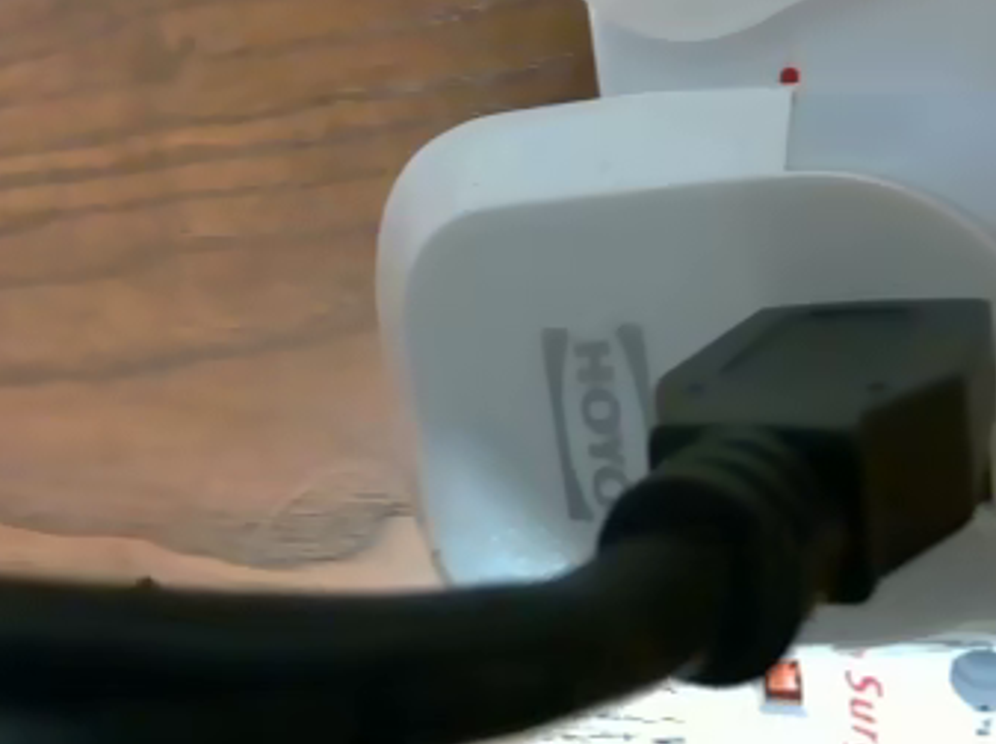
**Question:** How far apart are the fingertips and the white adapter located at column 607, row 222?
**Answer:** 4.6 centimeters

